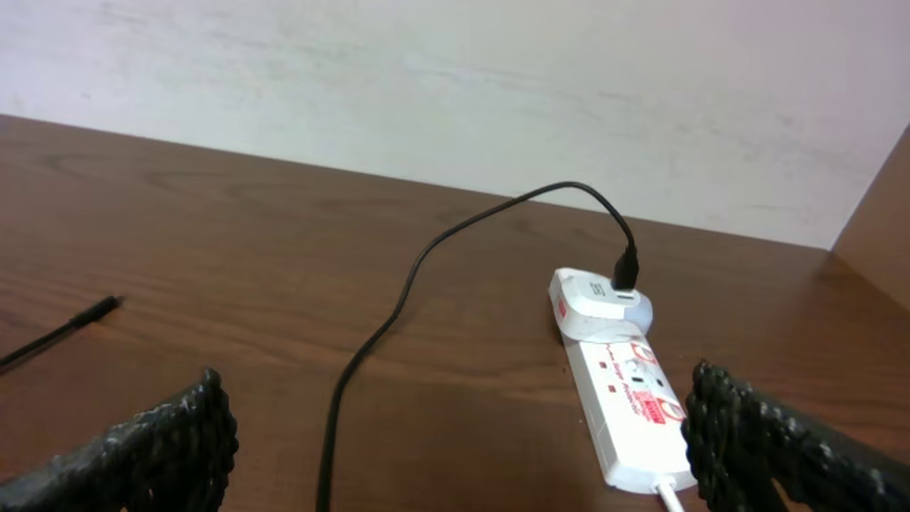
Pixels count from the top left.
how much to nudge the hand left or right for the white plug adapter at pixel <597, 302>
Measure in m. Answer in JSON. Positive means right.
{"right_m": 0.107}
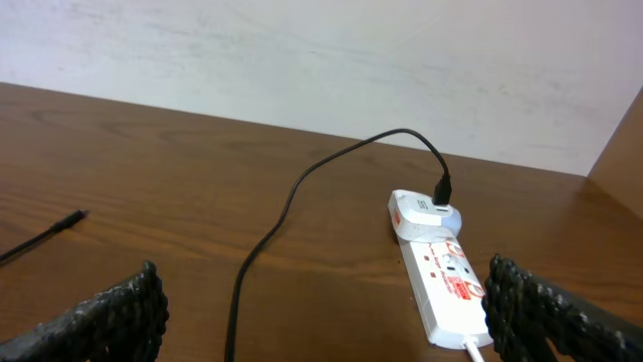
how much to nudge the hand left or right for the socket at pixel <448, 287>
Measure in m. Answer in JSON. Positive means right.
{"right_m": 0.117}
